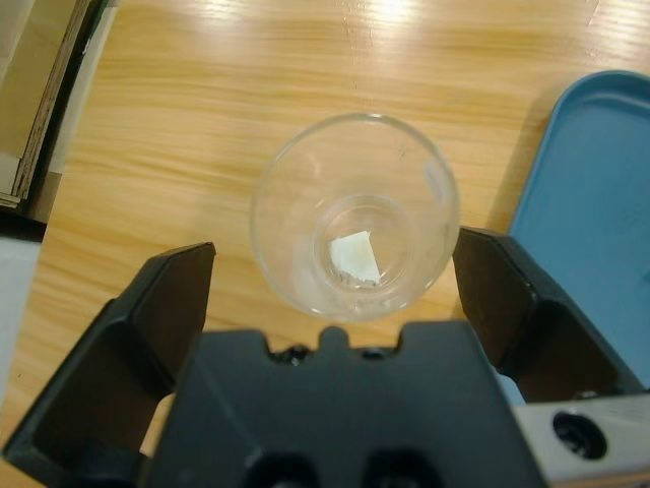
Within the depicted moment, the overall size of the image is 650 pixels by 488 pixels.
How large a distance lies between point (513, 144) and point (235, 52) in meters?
0.197

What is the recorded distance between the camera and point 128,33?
0.771 ft

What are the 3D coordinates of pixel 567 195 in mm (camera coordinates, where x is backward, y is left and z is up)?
(-166, -131, 38)

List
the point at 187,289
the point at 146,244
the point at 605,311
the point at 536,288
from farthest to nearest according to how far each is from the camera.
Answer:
the point at 146,244, the point at 605,311, the point at 187,289, the point at 536,288

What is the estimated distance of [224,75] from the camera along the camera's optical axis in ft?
0.706

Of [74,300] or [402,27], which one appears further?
[74,300]

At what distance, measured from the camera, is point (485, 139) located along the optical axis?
178 mm

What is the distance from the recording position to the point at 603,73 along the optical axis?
0.160 meters

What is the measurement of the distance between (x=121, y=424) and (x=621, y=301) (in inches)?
8.66

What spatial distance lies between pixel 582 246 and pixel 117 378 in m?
0.211

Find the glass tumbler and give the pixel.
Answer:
[352,229]

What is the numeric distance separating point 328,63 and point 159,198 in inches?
5.95

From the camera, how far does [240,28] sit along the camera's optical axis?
0.216 metres

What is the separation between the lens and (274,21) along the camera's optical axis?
0.694ft

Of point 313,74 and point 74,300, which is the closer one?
point 313,74

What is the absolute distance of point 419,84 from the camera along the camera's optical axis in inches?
7.42

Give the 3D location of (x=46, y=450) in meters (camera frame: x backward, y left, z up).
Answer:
(-0.051, 0.050, -0.033)

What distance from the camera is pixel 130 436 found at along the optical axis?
7.2 cm
